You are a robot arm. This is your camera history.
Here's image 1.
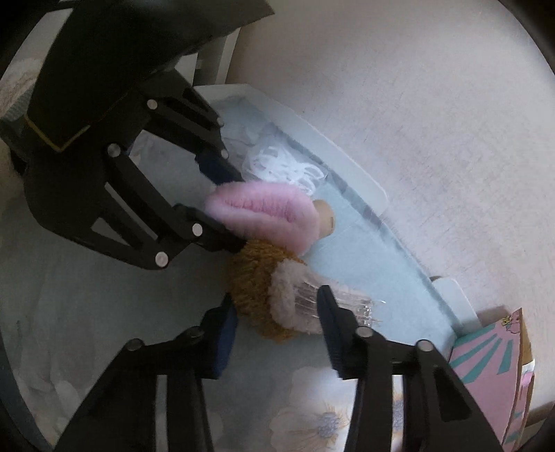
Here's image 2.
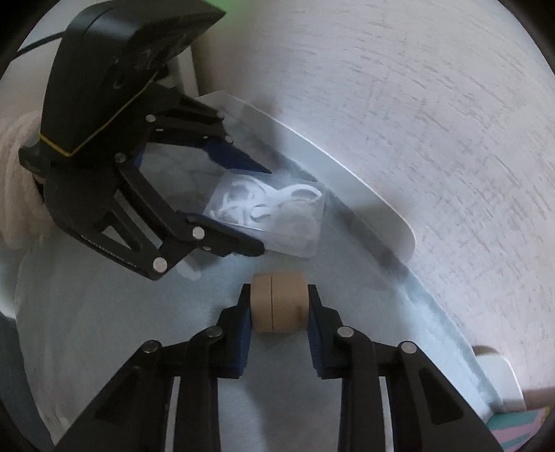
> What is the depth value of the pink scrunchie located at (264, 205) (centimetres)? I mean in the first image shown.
12.1 centimetres.
